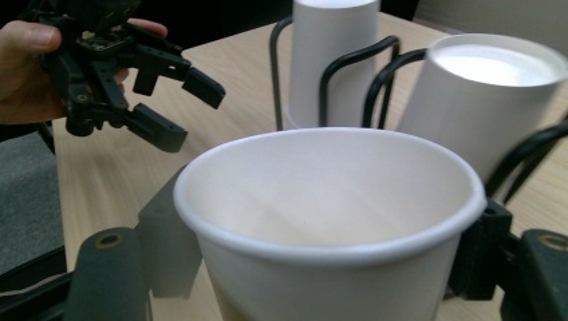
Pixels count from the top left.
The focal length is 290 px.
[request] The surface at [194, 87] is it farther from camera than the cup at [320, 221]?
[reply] Yes.
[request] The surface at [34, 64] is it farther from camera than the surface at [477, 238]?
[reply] Yes.
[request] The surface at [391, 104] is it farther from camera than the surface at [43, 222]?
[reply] No.
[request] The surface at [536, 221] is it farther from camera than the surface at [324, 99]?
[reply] Yes.
